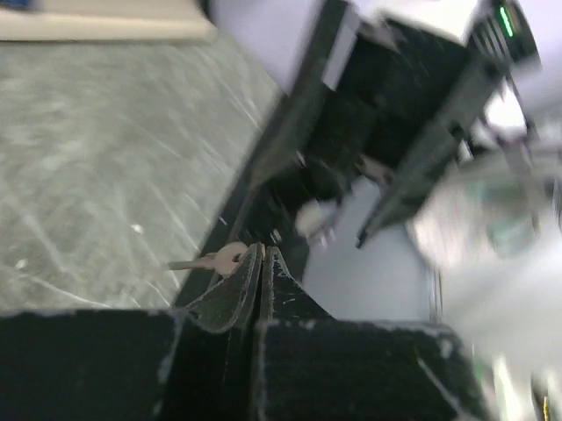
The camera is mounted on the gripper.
Distance (the surface at (92, 74), the surface at (138, 246)) (centimetres)	21.0
Distance (the surface at (32, 99), the surface at (144, 132)) (centimetres)	11.4
Distance (the surface at (373, 46), the surface at (78, 264)) (centimetres)	30.3
the surface at (373, 46) or the surface at (78, 264) nearer camera	surface at (373, 46)
the surface at (144, 132) z distance from camera (centimetres)	41.5
sensor-to-surface at (92, 74) distance (centimetres)	39.4
